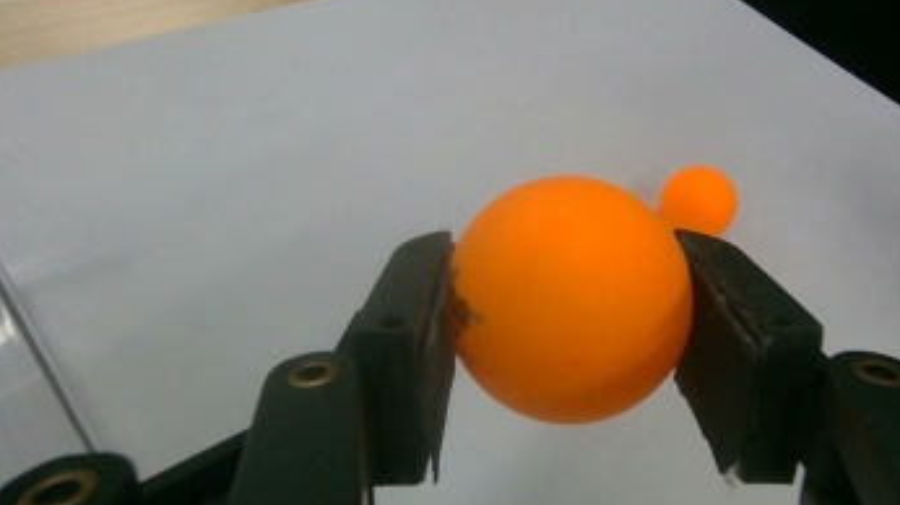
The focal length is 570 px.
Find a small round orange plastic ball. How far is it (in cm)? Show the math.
Pixel: (701, 191)
Edges: (665, 191), (736, 206)
Apparent span = sqrt((736 - 665)**2 + (206 - 191)**2) = 73 px
True span ~ 3.7 cm
Depth = focal length * true span / apparent span = 570 * 3.7 / 73 = 28.9 cm
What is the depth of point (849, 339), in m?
0.30
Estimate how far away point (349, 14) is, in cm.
35.6
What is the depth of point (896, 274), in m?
0.34
